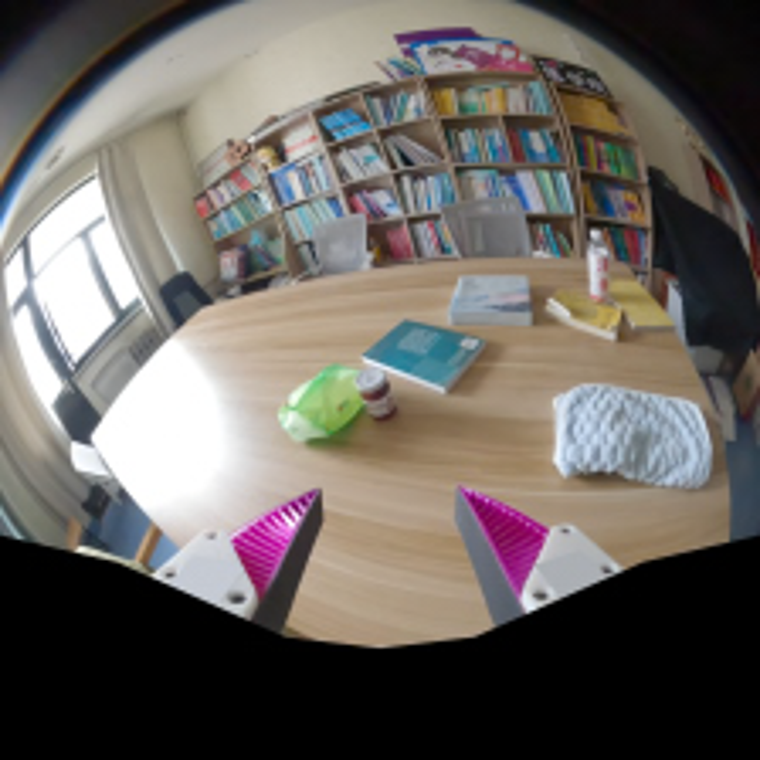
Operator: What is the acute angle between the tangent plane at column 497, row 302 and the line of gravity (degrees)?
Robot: 87 degrees
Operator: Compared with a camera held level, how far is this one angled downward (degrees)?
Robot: 39 degrees
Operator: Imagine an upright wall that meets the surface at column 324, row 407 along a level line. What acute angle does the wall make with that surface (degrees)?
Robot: 40 degrees
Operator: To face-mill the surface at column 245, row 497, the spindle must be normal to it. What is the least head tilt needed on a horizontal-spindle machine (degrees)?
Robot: 90 degrees
